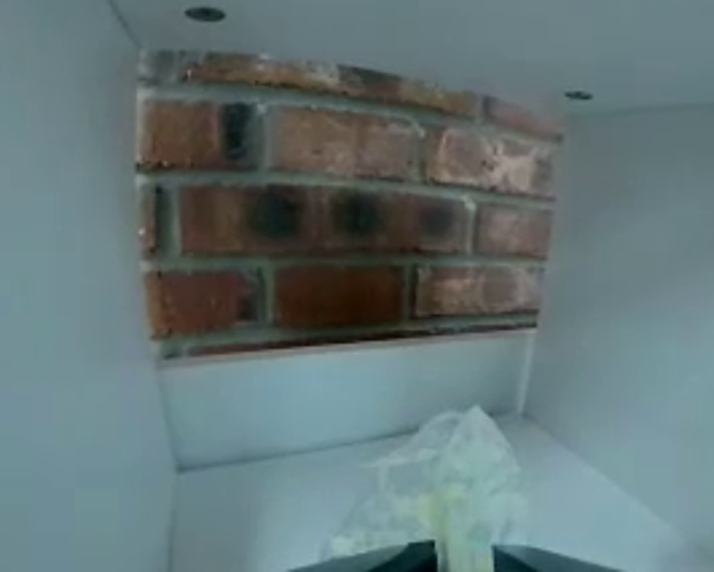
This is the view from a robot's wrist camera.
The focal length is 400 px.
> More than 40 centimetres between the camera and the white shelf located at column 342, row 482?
nope
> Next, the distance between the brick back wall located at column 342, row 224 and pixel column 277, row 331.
~9.9 centimetres
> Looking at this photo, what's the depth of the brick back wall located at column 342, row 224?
~32.6 centimetres
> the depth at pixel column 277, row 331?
~33.0 centimetres
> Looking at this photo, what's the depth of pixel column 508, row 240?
~37.4 centimetres
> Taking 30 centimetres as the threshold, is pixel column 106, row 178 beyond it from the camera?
nope
